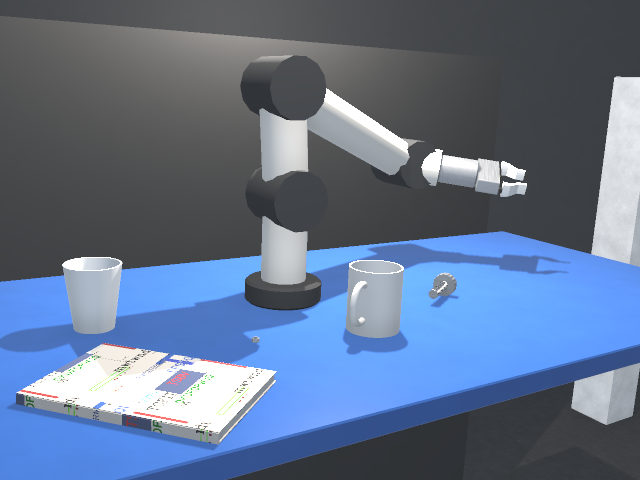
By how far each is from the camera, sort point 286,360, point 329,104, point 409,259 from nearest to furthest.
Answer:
point 286,360, point 329,104, point 409,259

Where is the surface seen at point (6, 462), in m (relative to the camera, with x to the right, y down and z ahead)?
(-0.278, 0.197, 0.618)

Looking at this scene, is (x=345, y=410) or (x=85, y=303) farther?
(x=85, y=303)

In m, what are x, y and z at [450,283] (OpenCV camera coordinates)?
(0.220, 0.073, 1.173)

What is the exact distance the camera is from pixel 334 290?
3.895 ft

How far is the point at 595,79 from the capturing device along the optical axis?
358.2 centimetres

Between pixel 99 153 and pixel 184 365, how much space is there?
0.590 meters

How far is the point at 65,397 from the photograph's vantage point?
2.363ft

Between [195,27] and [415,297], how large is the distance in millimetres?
2381

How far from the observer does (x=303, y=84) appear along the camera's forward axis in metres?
1.008

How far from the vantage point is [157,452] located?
2.117 feet

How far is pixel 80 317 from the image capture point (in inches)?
36.54

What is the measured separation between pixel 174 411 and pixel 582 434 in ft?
7.859

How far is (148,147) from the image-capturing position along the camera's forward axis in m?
1.305

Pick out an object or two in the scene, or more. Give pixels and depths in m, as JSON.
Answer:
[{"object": "book", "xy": [152, 391], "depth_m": 0.743}, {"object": "bolt", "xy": [443, 285], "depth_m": 1.156}]

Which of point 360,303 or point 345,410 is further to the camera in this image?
point 360,303

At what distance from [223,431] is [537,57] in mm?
3254

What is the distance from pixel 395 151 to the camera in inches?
50.44
